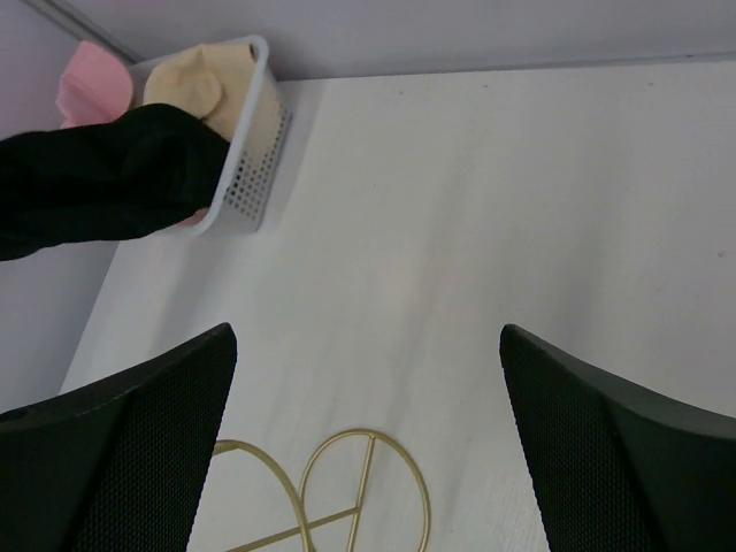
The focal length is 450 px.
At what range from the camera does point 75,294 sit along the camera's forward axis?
775mm

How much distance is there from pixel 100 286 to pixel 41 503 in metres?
0.865

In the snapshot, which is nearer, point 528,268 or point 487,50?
point 528,268

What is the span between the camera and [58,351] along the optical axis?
0.770m

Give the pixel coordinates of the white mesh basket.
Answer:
(251, 173)

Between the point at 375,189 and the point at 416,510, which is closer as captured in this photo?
the point at 416,510

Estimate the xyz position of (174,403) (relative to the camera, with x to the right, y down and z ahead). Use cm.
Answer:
(-4.6, 2.9, 10.3)

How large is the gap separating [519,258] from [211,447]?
0.356m

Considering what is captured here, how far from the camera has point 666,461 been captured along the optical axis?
0.214ft

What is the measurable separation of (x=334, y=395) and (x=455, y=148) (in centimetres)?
29.7

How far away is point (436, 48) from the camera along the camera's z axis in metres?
0.504

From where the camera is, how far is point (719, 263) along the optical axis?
346 mm

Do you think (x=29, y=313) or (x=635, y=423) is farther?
(x=29, y=313)

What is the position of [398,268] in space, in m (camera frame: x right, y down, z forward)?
(0.027, -0.011, 0.484)

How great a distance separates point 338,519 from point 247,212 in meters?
0.367

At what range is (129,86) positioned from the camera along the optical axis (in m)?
0.605

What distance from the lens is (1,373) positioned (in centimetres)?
70.7

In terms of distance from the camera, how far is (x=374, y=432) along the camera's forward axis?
44.5 cm
